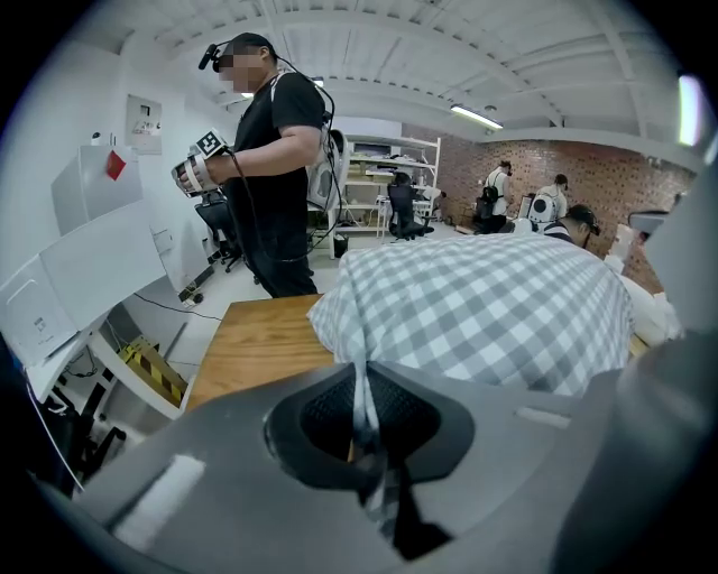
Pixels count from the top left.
Next: depth of point 341,250 minus depth of point 398,184. Answer in a sentence.
The difference in camera distance, point 341,250 minus point 398,184, is 0.47 metres.

Next: depth of point 408,228 minus depth of point 405,176. Answer in a sentence.
The difference in camera distance, point 408,228 minus point 405,176, is 0.32 metres.

Taking depth into account, what's the distance between point 330,269 and point 401,195? Answer in a sentence.
The Euclidean distance from point 330,269 to point 401,195 measures 1.33 metres.

For this image, determine the depth of point 330,269. Answer in a sentence.
Along the camera's viewing axis, point 330,269 is 2.13 metres out.

I want to know how far point 401,195 is from the camera. Answer in a sentence.
The estimated depth of point 401,195 from the camera is 2.02 metres.

I want to know how far point 332,240 is from the camera. Answer in a sentence.
From where the picture was taken, point 332,240 is about 2.26 metres away.

